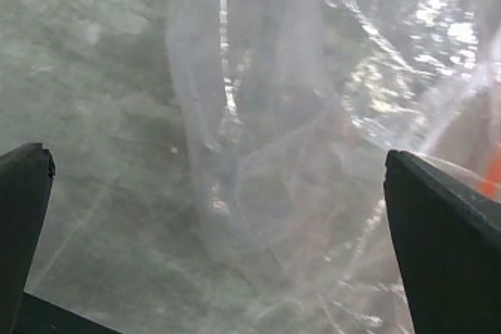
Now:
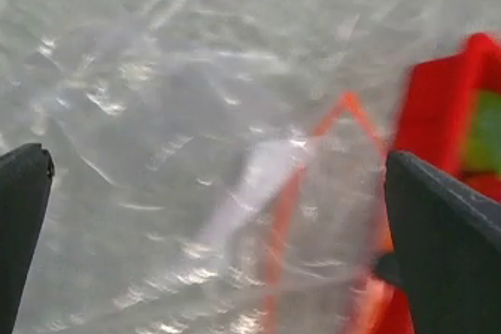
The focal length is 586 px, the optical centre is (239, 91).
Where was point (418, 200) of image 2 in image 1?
on the gripper
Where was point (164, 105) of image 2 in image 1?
out of view
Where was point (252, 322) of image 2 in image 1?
hidden
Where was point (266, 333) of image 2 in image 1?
hidden
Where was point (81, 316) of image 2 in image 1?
[261, 164]
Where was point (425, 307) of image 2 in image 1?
on the gripper
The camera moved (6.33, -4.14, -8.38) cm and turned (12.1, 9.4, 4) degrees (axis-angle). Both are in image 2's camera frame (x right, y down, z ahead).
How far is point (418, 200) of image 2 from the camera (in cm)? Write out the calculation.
In image 1: it moves with the camera, so can't triangulate
Estimated depth: about 12.5 cm
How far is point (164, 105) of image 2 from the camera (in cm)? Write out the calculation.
In image 1: out of view, so can't triangulate
Estimated depth: about 38.0 cm
